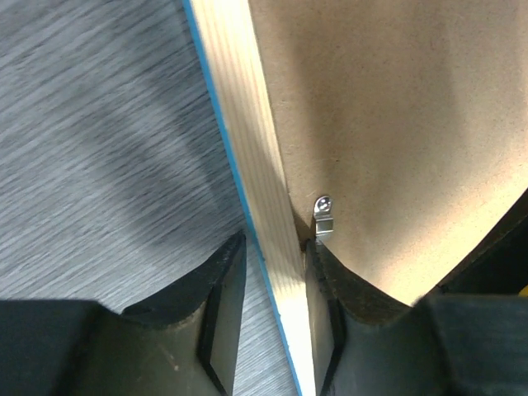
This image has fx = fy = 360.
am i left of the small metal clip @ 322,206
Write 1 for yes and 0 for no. 1
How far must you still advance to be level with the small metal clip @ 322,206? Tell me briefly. About 0.9 cm along the axis.
